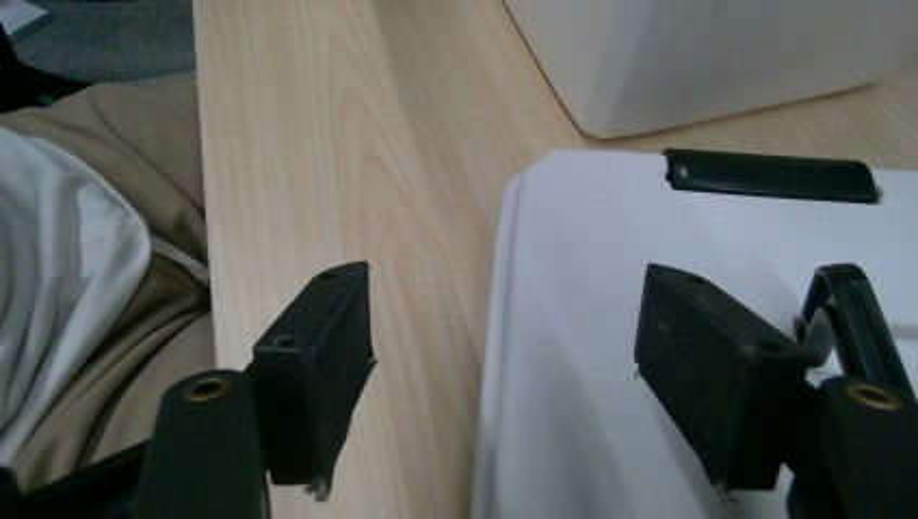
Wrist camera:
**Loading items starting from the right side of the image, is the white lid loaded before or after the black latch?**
after

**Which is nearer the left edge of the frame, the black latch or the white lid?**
the white lid

